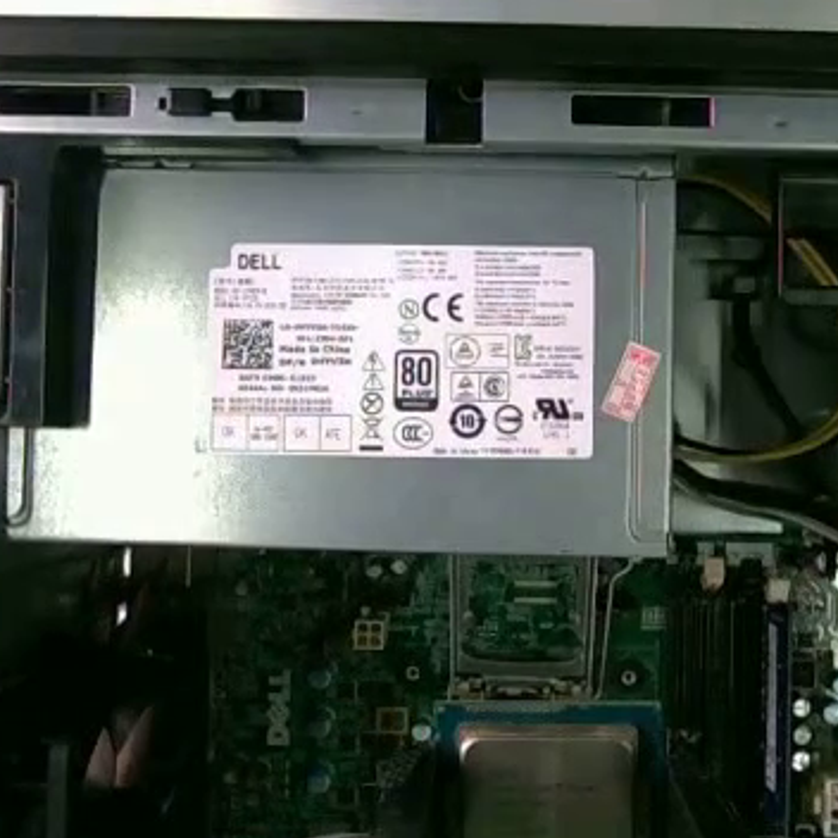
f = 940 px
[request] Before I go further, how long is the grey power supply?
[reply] 116 mm
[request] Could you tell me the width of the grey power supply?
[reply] 78 mm
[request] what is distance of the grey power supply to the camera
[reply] 189 mm
